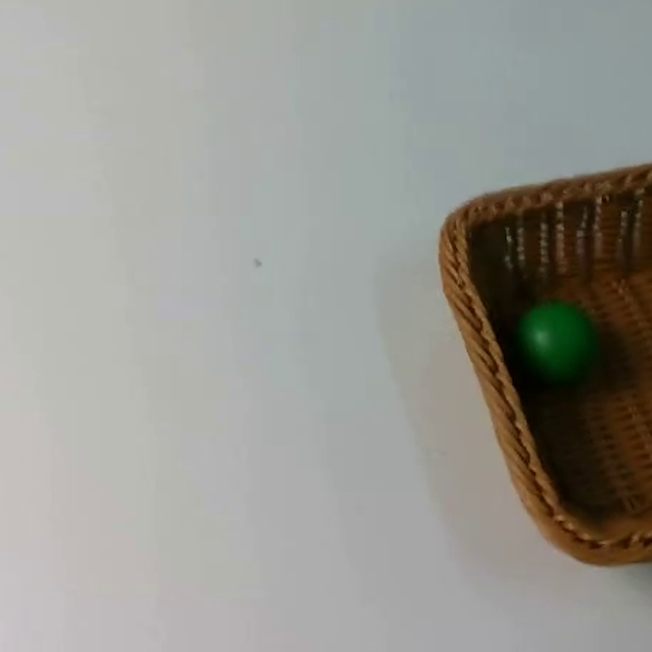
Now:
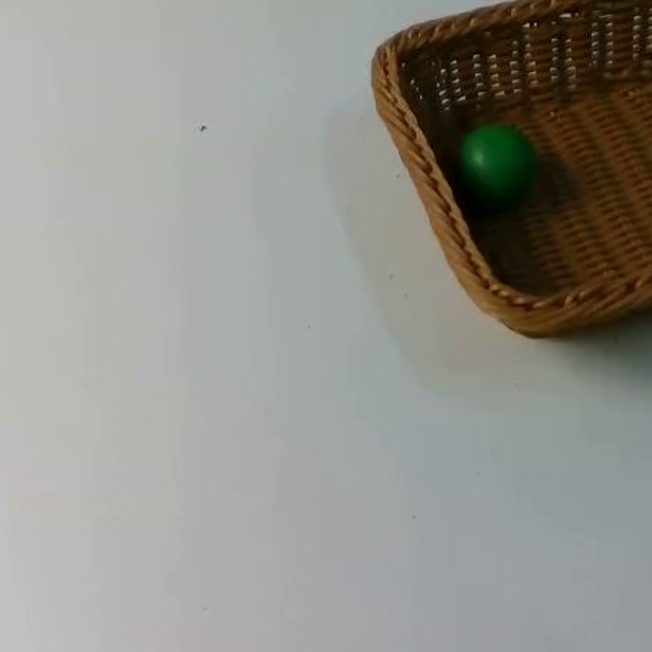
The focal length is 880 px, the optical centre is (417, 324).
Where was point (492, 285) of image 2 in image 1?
[557, 515]
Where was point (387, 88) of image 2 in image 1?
[455, 267]
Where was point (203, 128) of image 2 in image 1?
[258, 265]
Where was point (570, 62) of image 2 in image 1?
[637, 236]
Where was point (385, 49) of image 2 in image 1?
[454, 220]
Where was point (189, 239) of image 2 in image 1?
[233, 394]
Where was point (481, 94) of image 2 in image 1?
[544, 261]
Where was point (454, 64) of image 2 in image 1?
[521, 231]
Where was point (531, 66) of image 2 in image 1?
[598, 238]
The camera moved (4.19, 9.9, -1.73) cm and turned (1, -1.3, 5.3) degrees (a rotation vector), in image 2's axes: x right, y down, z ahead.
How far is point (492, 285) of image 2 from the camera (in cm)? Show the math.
Same point in image 1: (557, 515)
Lens distortion: small
With the camera's turn undone = (557, 515) rotated by (-1, 1.3, -5.3) degrees = (596, 517)
Parallax in y = 517 - 285 = 232 px
Pixels from centre = 517 - 324 = 193 px
Depth = (focal length * move down - pixels from centre * move ahead) / parallax = (880 * 9.9 - 193 * (-1.73)) / 232 = (8712 - (-333.89)) / 232 = 9045.89 / 232 = 39.0 cm
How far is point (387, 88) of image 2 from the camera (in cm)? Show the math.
Same point in image 1: (455, 267)
Lens distortion: small
With the camera's turn undone = (455, 267) rotated by (-1, 1.3, -5.3) degrees = (470, 278)
Parallax in y = 278 - 88 = 190 px
Pixels from centre = 278 - 324 = -46 px
Depth = (focal length * move down - pixels from centre * move ahead) / parallax = (880 * 9.9 - (-46) * (-1.73)) / 190 = (8712 - 79.58) / 190 = 8632.42 / 190 = 45.4 cm
